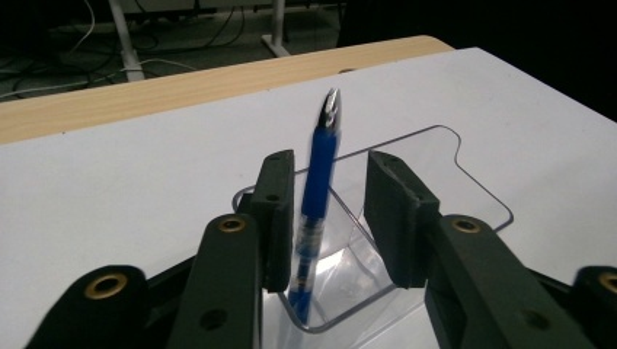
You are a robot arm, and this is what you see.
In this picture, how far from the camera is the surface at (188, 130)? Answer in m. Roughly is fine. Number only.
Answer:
0.29
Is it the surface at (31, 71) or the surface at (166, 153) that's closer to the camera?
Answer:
surface at (166, 153)
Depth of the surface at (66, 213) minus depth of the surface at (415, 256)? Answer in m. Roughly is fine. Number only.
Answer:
0.14
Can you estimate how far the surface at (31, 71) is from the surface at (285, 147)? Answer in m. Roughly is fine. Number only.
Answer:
1.60
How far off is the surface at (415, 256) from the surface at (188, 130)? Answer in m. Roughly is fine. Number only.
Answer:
0.26
